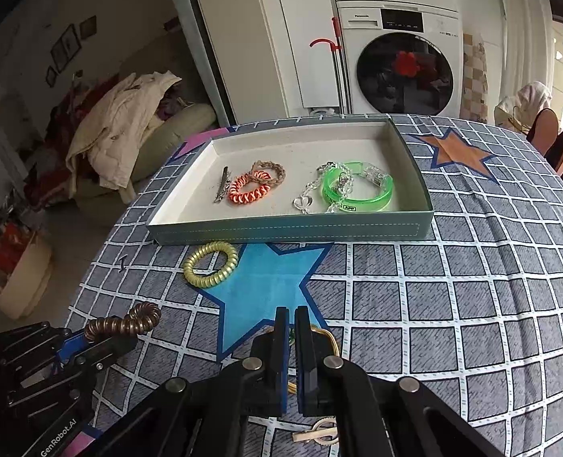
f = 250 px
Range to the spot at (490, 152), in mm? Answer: The depth is 280 mm.
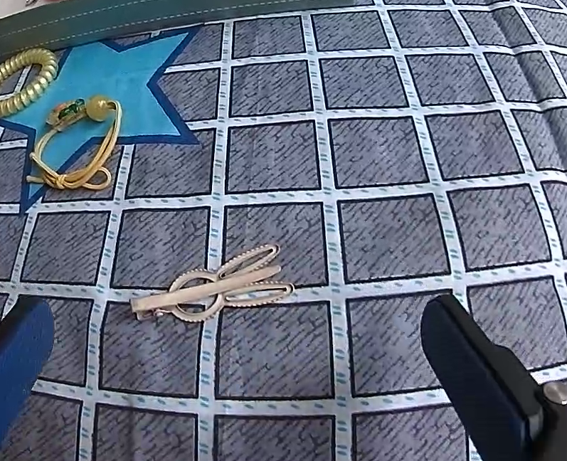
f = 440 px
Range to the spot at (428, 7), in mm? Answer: The depth is 217 mm.
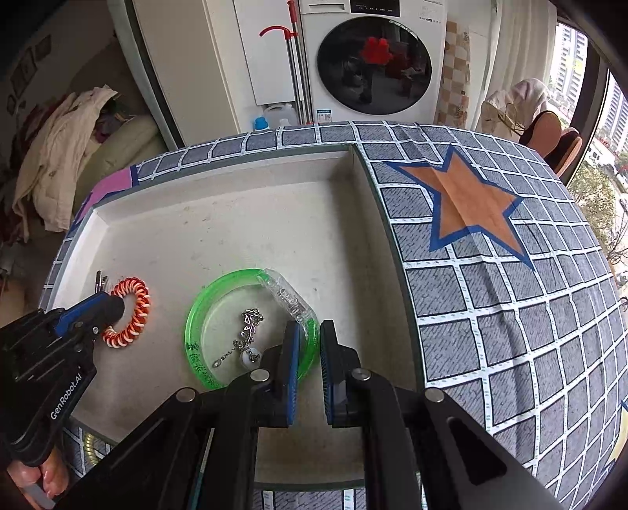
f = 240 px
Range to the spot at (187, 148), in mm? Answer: The depth is 267 mm.
